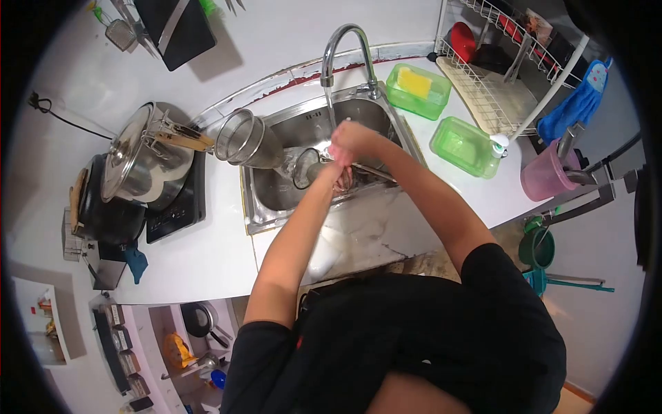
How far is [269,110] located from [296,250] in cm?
47.2

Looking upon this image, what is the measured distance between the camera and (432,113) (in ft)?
1.510

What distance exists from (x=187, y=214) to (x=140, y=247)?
0.436m

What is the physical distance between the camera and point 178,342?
0.976 metres

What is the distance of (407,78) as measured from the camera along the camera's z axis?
45.2 centimetres

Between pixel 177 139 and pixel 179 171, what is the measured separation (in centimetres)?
14.2

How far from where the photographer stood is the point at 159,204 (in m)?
0.525

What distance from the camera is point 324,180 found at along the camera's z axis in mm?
404

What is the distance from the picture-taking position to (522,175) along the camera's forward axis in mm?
377

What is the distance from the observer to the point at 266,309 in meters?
0.266

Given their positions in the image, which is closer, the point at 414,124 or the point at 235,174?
the point at 414,124

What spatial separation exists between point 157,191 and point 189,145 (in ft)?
0.907

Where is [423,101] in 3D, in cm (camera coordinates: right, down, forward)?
(25.6, -31.6, 46.3)

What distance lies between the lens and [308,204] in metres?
0.374

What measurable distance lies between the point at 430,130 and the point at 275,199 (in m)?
0.508

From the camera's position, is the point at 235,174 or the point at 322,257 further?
the point at 235,174

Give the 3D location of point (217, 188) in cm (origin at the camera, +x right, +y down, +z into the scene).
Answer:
(-33.0, -9.1, 56.0)

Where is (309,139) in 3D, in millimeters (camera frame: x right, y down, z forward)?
(-74, -307, 770)

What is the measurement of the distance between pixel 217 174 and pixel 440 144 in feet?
2.039

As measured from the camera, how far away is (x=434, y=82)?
43.8 cm
